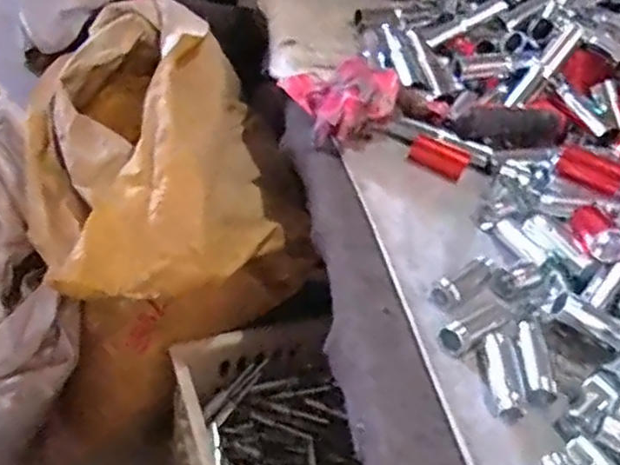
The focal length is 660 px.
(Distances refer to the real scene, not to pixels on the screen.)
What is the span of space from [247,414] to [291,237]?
28.3 centimetres

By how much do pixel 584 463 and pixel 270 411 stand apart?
51.5cm

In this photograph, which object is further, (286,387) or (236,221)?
(286,387)

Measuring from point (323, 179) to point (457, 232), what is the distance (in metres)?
0.151

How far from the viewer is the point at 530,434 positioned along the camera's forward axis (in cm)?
55.1

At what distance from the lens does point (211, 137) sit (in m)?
0.798

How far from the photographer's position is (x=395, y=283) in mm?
634

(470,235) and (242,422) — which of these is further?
(242,422)

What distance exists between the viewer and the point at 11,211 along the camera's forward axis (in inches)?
38.90

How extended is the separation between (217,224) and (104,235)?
0.429 feet

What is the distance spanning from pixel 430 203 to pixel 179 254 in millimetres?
277

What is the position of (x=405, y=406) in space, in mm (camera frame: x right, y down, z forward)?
(74, 139, 542)

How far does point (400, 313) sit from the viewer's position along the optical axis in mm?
613

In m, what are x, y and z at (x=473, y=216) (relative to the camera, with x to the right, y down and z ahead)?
(0.167, -0.016, 0.723)

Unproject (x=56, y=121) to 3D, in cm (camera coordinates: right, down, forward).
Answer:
(-33.0, -14.5, 82.0)

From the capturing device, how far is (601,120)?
838 millimetres

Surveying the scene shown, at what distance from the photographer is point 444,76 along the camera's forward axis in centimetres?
89.8

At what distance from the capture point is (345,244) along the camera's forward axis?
67.1cm

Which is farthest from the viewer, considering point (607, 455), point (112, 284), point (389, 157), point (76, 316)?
point (76, 316)

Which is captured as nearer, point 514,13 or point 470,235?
point 470,235

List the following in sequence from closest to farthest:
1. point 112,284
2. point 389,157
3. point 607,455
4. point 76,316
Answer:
point 607,455 → point 112,284 → point 389,157 → point 76,316

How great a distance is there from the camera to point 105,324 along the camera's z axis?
88.7cm

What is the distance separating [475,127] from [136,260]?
1.364 feet
